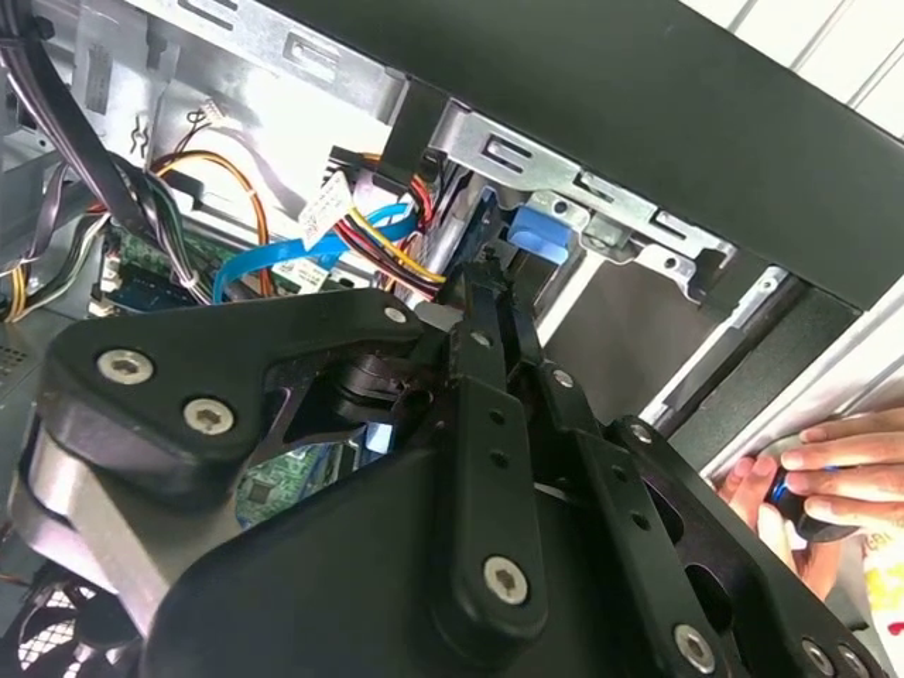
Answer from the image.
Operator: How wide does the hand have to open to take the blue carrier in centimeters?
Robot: 1.0 centimetres.
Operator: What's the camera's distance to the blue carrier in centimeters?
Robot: 14.9 centimetres.
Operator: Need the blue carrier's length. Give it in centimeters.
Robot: 1.6 centimetres.
